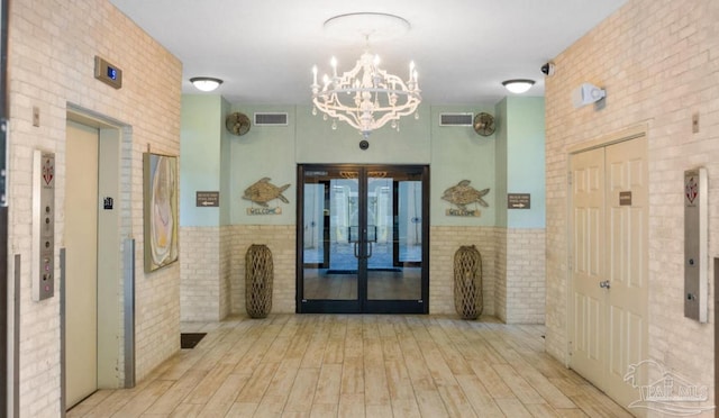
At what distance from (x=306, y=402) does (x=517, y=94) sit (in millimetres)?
5117

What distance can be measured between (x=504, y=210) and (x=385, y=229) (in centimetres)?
179

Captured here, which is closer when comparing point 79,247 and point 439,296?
point 79,247

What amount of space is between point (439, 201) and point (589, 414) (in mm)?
4393

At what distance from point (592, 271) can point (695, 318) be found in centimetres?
159

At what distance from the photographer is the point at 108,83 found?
423cm

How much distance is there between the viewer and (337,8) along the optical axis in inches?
172

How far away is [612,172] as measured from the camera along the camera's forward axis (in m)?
4.49

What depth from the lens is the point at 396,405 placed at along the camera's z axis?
4.32m

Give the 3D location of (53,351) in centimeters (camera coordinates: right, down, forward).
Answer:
(-196, 91, 345)

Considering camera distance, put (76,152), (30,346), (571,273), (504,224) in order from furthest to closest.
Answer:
(504,224) > (571,273) > (76,152) > (30,346)

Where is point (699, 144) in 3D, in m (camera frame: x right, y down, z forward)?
(2.06, -0.39, 3.27)

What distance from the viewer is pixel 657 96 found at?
373cm

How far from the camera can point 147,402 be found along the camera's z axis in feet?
14.2

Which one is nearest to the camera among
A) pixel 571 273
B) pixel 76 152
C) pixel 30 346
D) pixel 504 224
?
pixel 30 346

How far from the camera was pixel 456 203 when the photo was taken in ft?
26.7

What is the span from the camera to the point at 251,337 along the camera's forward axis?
6.59 m

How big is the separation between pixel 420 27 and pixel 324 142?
3.56 metres

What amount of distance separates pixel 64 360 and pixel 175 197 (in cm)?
232

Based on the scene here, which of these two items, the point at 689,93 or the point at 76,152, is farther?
the point at 76,152

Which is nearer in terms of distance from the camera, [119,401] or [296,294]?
[119,401]

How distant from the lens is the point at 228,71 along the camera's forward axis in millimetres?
6301

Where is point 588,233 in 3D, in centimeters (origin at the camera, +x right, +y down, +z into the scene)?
(210, 22, 495)
